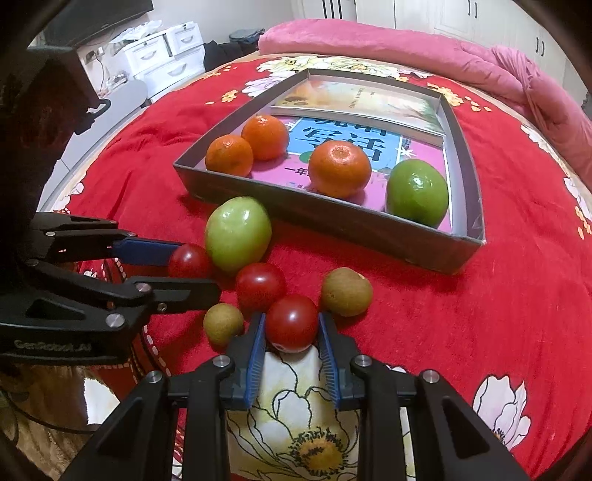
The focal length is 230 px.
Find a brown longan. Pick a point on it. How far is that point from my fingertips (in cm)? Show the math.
Where the fingertips would meet: at (295, 321), depth ≈ 12.9 cm
Brown longan: at (346, 291), depth ≈ 10.8 cm
Forward = object depth − fingertip depth = 10.8 − 12.9 = -2.1 cm
Right of the fingertips ≈ 2.5 cm
Down from the fingertips ≈ -2.0 cm
Distance = √(forward² + right² + down²) = √((-2.1)² + 2.5² + (-2.0)²) = 3.8 cm
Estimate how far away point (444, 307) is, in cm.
10.8
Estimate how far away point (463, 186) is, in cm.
13.5
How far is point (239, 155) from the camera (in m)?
0.150
